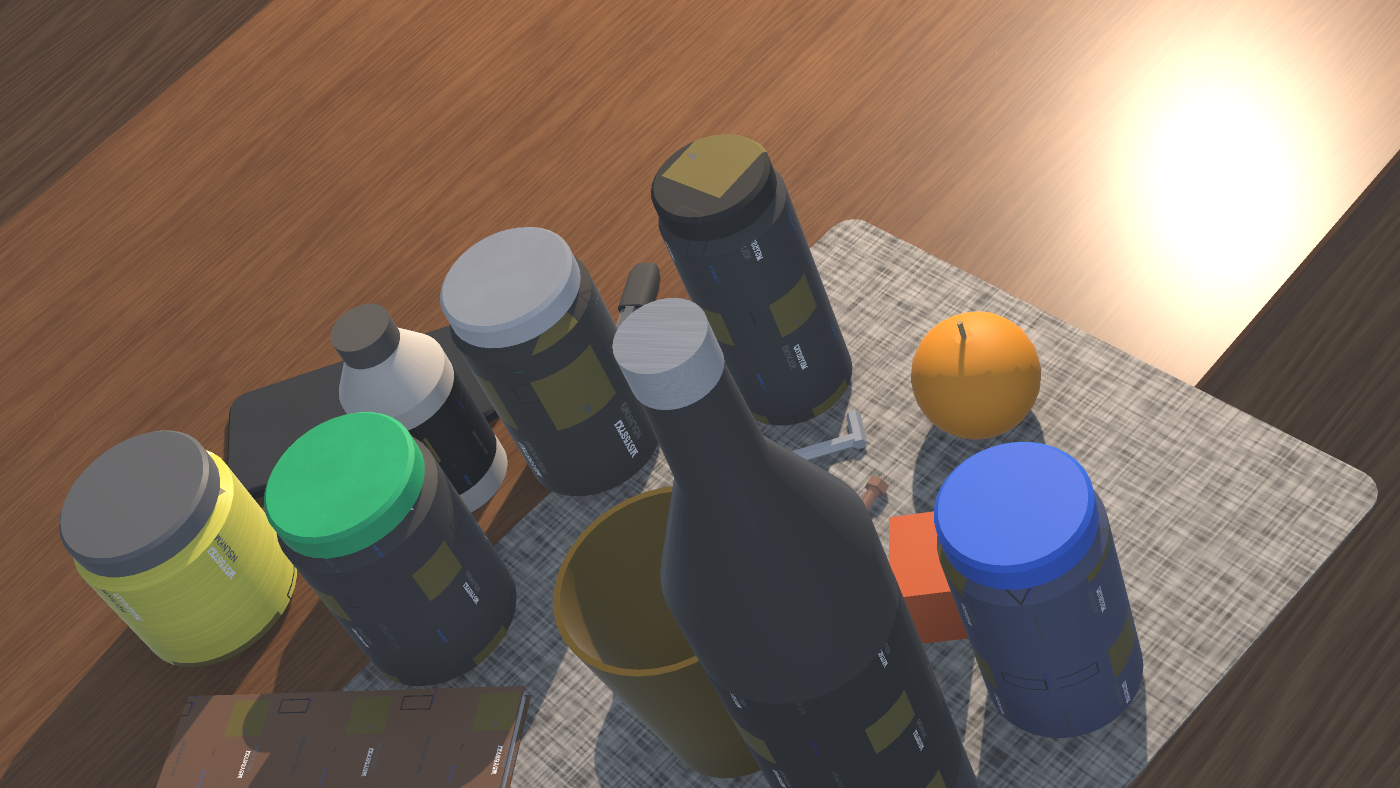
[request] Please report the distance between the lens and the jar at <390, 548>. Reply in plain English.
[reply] The jar at <390, 548> is at a depth of 824 mm.
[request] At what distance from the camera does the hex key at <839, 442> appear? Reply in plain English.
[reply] Along the camera's viewing axis, the hex key at <839, 442> is 911 mm out.
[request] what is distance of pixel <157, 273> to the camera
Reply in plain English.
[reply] Pixel <157, 273> has a depth from the camera of 1174 mm.
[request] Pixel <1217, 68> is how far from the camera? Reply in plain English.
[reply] Looking through the camera, pixel <1217, 68> is about 1006 mm away.
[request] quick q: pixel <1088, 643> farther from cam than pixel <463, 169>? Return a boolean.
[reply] false
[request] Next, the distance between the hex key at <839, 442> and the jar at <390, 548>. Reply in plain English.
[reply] Between the hex key at <839, 442> and the jar at <390, 548>, the distance is 223 mm.
